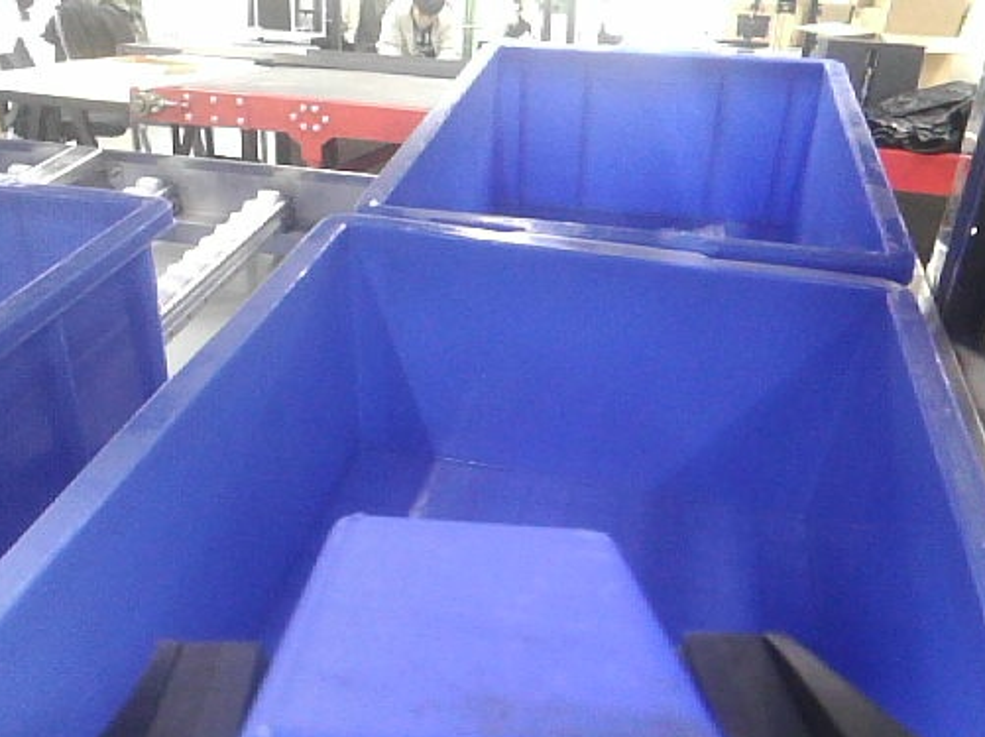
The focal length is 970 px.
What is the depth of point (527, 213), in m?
1.07
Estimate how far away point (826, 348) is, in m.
0.58
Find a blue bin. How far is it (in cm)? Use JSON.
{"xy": [714, 156], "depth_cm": 100.2}
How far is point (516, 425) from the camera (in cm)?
65.9
